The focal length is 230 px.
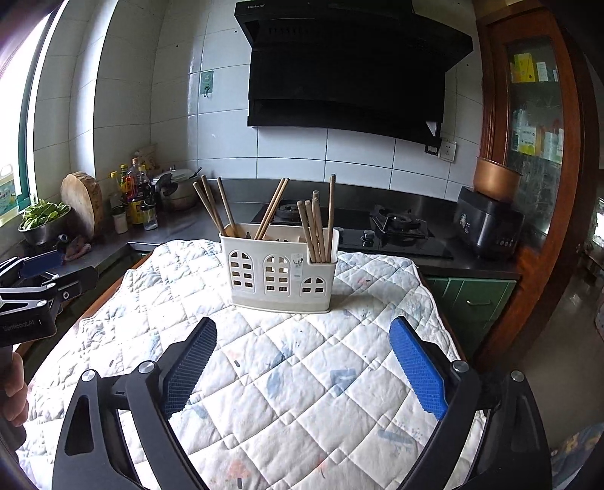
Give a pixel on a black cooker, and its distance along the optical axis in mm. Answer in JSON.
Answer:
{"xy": [487, 225], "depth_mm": 654}

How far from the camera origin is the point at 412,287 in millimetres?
499

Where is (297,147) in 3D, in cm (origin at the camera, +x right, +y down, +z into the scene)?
(-1.8, -51.7, 101.4)

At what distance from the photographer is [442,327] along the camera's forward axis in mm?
385

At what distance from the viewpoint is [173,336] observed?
33.8cm

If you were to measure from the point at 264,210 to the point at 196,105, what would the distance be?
691 mm

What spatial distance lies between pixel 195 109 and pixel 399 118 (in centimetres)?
100.0

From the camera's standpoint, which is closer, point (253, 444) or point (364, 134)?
point (253, 444)

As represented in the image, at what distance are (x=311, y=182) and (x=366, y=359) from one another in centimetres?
90.6

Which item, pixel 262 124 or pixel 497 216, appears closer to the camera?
pixel 497 216

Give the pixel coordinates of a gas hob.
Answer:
[377, 230]

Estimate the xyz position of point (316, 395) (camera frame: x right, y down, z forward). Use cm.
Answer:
(2.1, 18.6, 27.2)

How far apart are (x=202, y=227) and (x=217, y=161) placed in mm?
454

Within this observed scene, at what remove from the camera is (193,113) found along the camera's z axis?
3.082 feet

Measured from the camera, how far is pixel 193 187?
0.995m

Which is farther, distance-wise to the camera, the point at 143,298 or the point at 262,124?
the point at 262,124

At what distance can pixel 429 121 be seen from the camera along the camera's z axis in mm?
836

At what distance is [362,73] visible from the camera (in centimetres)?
73.6

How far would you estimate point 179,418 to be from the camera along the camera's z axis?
211mm
